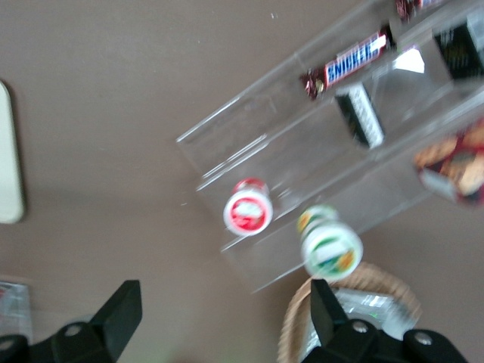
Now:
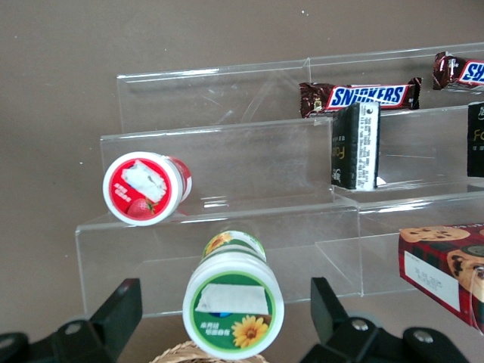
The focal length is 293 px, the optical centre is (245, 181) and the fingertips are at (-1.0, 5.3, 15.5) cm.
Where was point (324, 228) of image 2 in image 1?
[363, 178]
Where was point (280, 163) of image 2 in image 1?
[315, 146]
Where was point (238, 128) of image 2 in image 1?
[277, 138]
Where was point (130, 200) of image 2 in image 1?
[246, 223]
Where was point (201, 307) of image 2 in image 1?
[318, 261]
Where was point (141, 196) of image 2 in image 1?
[250, 218]
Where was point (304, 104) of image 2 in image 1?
[309, 91]
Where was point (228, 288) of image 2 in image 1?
[326, 247]
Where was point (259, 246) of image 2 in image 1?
[328, 210]
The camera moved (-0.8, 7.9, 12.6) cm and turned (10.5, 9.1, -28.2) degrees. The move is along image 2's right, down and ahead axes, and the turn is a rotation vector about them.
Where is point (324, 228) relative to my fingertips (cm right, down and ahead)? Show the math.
Same point in image 1: (363, 178)
Lens distortion: small
With the camera's turn undone = (363, 178) rotated by (-10.5, -9.1, 28.2) degrees = (291, 274)
Shift in y = 274 − 228 = 46 px
Pixels from centre = 274 − 181 = 93 px
Depth = (focal length × move down − pixels from centre × move ahead) ÷ shift = (293 × 7.9 − 93 × 12.6) ÷ 46 = (2314.7 − 1171.8) ÷ 46 = 1142.9 ÷ 46 = 24.8 cm
Right of the camera = (x − centre x) × depth ÷ focal length = (324 − 245) × 24.8 ÷ 293 = 6.7 cm
Down from the camera = (y − centre y) × depth ÷ focal length = (228 − 181) × 24.8 ÷ 293 = 4.0 cm
From the fingertips = (right, down, depth) − fingertips = (6.7, 4.0, 24.8) − (-1.0, 5.3, 15.5) = (7.7, -1.3, 9.3) cm
Between the fingers? no
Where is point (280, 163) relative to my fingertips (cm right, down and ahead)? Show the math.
Same point in image 1: (315, 146)
Lens distortion: small
With the camera's turn undone = (315, 146) rotated by (-10.5, -9.1, 28.2) degrees = (264, 223)
Shift in y = 223 − 163 = 60 px
Pixels from centre = 223 − 181 = 42 px
Depth = (focal length × move down − pixels from centre × move ahead) ÷ shift = (293 × 7.9 − 42 × 12.6) ÷ 60 = (2314.7 − 529.2) ÷ 60 = 1785.5 ÷ 60 = 29.8 cm
Right of the camera = (x − centre x) × depth ÷ focal length = (280 − 245) × 29.8 ÷ 293 = 3.6 cm
Down from the camera = (y − centre y) × depth ÷ focal length = (163 − 181) × 29.8 ÷ 293 = -1.8 cm
From the fingertips = (right, down, depth) − fingertips = (3.6, -1.8, 29.8) − (-1.0, 5.3, 15.5) = (4.6, -7.1, 14.3) cm
Between the fingers? no
